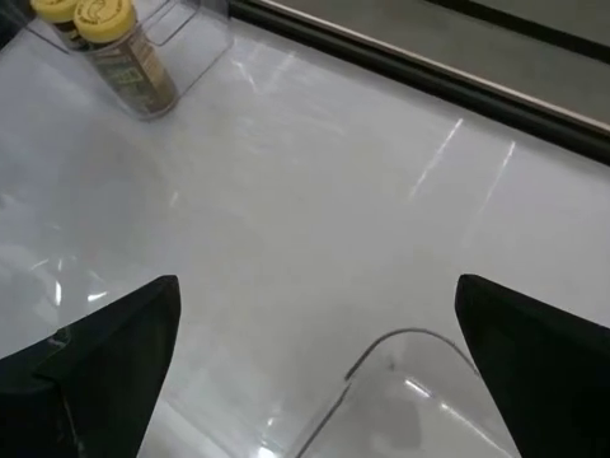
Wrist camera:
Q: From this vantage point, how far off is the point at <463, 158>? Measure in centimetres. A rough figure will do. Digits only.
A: 37
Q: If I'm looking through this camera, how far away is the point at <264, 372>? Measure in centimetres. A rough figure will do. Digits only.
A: 32
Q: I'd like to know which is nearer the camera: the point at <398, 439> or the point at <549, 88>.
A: point at <398, 439>
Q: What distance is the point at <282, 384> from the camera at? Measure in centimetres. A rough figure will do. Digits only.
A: 31
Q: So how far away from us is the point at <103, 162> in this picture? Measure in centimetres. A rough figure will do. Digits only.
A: 41
